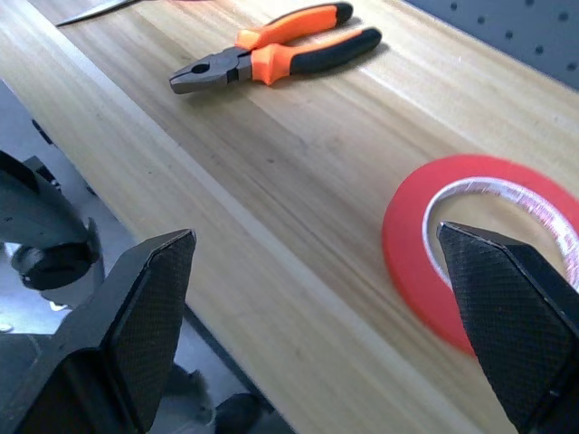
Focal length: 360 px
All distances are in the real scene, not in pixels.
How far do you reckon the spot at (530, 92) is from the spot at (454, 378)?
I get 0.219 metres.
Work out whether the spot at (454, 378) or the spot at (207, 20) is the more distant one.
That's the spot at (207, 20).
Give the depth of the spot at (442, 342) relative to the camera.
The camera is 0.166 metres from the spot at (442, 342).
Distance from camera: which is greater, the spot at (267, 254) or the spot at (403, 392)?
My answer is the spot at (267, 254).
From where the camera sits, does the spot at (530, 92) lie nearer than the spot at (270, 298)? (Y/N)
N
